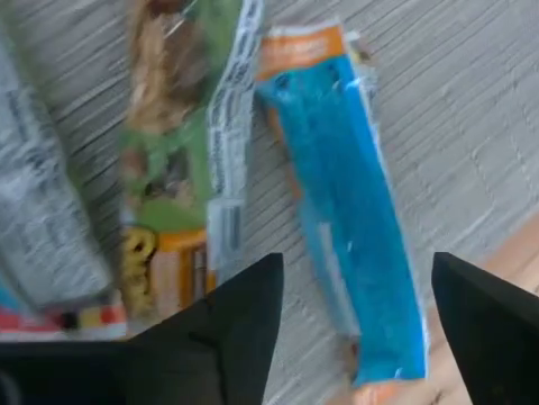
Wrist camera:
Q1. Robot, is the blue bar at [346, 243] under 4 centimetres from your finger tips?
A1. Yes.

